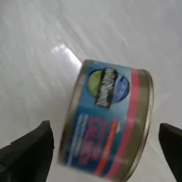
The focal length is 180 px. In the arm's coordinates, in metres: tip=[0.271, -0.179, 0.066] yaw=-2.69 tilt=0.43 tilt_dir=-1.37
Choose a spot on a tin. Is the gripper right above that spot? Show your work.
Tin: at (109, 130)
Going straight down, the gripper lands at: (109, 129)
Error right in the picture ≈ -0.004 m
Error up in the picture ≈ 0.002 m
Picture right, in the arm's axes = (cos(yaw), sin(yaw)) = (cos(-2.69), sin(-2.69)) = (-0.900, -0.436)
Picture up, in the arm's axes = (-sin(yaw), cos(yaw)) = (0.436, -0.900)
Move = error right × picture right + error up × picture up = -0.004 × (-0.900, -0.436) + 0.002 × (0.436, -0.900) = (0.004, 0.000) m
New position = tip + move = (0.271, -0.179) + (0.004, 0.000) = (0.275, -0.179) m
Distance to move = √(0.004² + 0.000²) = 0.004 m
Lined up (within 0.02 m)? 0.004 < 0.02, so yes
